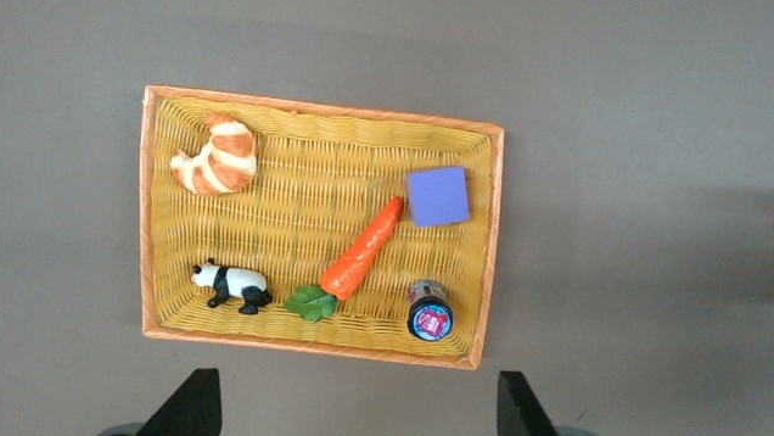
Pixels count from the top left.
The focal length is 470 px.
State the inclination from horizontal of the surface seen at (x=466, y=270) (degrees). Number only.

65

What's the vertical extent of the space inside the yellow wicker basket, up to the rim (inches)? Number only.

2.5

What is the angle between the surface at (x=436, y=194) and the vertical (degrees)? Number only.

89

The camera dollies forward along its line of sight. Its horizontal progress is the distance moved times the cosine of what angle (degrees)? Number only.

83

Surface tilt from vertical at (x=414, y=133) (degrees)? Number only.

25

